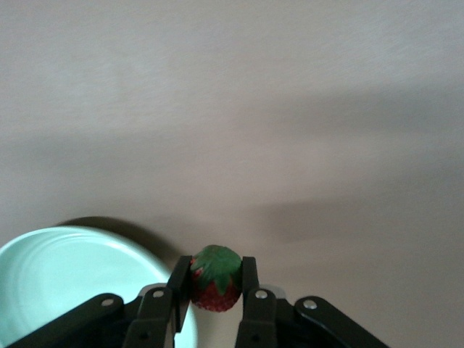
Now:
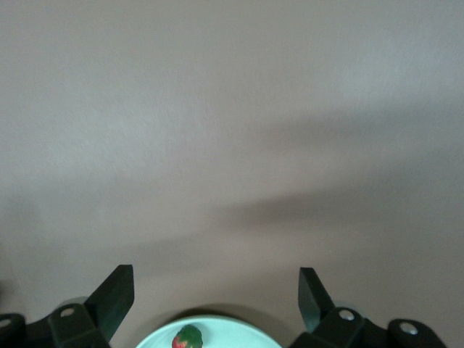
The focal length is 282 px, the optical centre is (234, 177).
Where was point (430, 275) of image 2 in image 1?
[370, 205]
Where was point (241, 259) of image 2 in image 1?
[126, 161]
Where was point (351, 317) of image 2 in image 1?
on the gripper
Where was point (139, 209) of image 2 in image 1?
out of view
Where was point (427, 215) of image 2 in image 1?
[375, 122]
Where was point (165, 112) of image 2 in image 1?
out of view
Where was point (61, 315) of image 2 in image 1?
on the gripper
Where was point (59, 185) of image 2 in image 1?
out of view
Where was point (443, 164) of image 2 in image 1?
[407, 45]
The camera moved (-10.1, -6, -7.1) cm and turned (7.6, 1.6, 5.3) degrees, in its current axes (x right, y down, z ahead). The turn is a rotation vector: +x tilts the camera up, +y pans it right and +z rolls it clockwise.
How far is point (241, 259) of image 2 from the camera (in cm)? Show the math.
In image 1: (126, 161)
Lens distortion: small
Without the rotation = (126, 161) rotated by (-7.6, -1.6, -5.3) degrees = (117, 209)
Disparity in x = 117 − 241 = -124 px
Pixels from centre = 117 − 234 = -117 px
Depth = (focal length × move right − pixels from centre × move ahead) / disparity = (282 × (-10.1) − (-117) × (-7.1)) / (-124) = (-2848.2 − 830.7) / (-124) = -3678.9 / (-124) = 29.7 cm
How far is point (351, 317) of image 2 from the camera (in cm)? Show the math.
In image 1: it moves with the camera, so can't triangulate
Depth ≈ 10.2 cm
